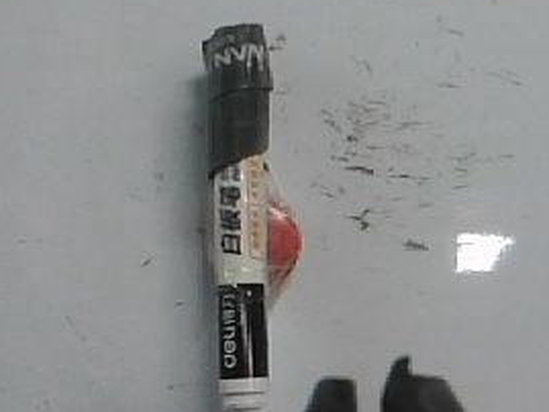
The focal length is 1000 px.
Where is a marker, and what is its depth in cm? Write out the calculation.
Position in the image: (237, 47)
Endpoints: (211, 254), (266, 253)
Size in pixels = √((266 − 211)² + (254 − 253)²) = 55 px
Physical size ≈ 1.6 cm
Depth = focal length × physical size / size in pixels = 1000 × 1.6 / 55 = 29.1 cm
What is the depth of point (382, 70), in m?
0.331
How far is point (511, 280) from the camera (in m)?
0.327
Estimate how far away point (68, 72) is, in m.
0.330
